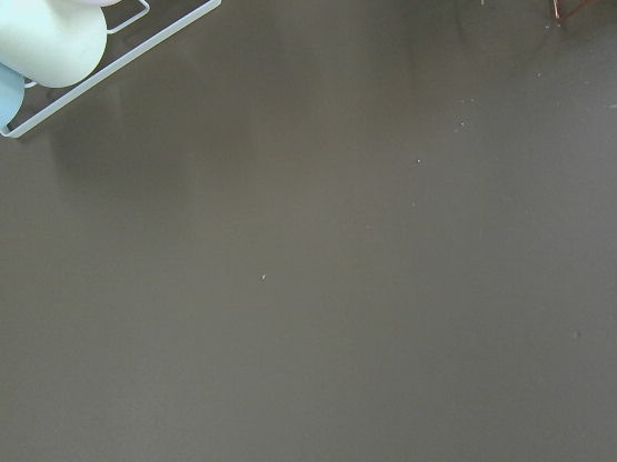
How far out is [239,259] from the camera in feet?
1.523

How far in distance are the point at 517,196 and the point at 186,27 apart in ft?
1.064

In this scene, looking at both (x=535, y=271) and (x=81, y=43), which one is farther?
(x=535, y=271)

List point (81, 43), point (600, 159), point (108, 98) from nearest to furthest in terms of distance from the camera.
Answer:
point (81, 43) → point (600, 159) → point (108, 98)

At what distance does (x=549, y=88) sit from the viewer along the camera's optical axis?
0.435 m

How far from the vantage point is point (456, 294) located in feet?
1.471

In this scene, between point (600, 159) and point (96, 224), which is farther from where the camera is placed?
point (96, 224)

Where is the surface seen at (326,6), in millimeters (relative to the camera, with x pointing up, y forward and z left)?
(195, 446, -15)

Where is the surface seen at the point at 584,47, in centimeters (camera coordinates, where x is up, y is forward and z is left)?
(15.7, 43.2, -23.4)

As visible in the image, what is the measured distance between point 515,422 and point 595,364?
0.281 ft

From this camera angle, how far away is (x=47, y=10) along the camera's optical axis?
0.326 m

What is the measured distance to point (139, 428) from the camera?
1.574 ft

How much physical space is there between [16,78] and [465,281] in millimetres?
387

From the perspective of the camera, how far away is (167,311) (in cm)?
47.2

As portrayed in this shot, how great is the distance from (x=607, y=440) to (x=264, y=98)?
426mm

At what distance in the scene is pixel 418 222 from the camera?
0.448 meters

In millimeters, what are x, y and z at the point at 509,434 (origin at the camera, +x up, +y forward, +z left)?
(-180, 453, -177)

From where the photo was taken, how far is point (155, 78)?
46.1 cm

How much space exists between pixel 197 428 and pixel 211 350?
73 millimetres

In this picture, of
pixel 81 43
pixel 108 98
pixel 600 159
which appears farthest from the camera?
pixel 108 98

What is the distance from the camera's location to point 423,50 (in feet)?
1.449

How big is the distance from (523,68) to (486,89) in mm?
36
